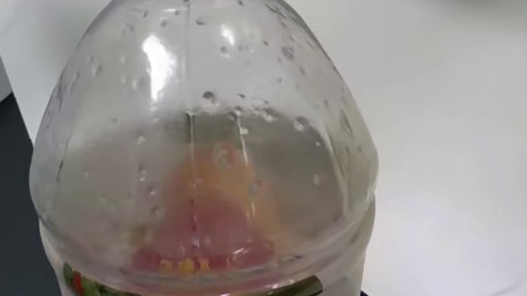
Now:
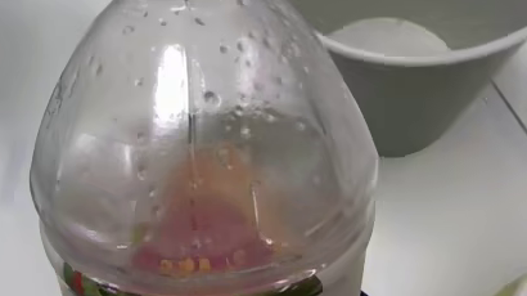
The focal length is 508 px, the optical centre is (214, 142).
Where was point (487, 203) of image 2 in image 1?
out of view
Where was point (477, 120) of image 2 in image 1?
out of view
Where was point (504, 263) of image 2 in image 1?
out of view
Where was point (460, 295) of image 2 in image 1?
out of view
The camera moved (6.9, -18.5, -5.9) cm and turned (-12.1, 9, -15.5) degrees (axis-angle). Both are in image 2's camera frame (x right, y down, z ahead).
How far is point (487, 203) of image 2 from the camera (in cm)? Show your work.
Same point in image 1: out of view, so can't triangulate
Depth ~ 44.6 cm
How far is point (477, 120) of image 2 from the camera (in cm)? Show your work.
Same point in image 1: out of view, so can't triangulate
Depth ~ 47.4 cm
